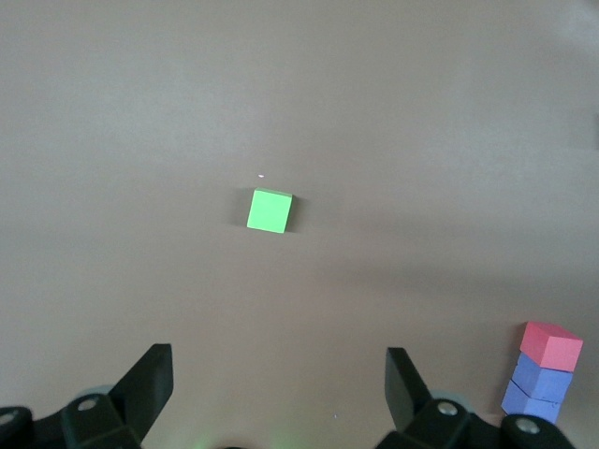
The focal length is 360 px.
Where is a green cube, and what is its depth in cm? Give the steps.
Pixel: (269, 210)
Endpoints: (265, 231), (273, 191)
Size in pixels = sqrt((273 - 265)^2 + (231 - 191)^2) = 41 px
True size: about 6.4 cm
Distance from the camera = focal length * true size / size in pixels = 360 * 6.4 / 41 = 56.2 cm
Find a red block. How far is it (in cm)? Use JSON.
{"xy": [554, 348], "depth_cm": 61.4}
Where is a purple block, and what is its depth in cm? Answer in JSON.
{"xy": [544, 383], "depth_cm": 63.0}
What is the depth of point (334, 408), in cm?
69.8
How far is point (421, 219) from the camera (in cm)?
63.5
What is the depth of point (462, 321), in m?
0.670
